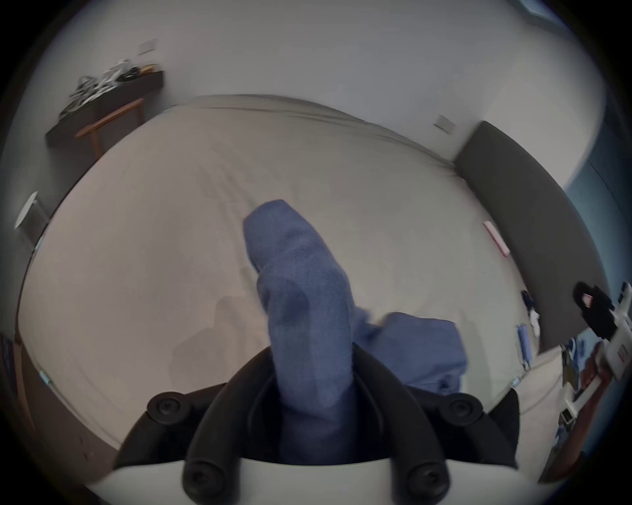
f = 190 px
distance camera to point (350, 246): 36.5 cm
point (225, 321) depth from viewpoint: 23.3 cm
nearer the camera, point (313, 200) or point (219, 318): point (219, 318)
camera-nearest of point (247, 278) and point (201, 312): point (201, 312)
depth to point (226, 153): 44.6 cm
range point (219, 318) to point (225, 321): 1.0 cm
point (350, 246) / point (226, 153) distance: 43.1 cm
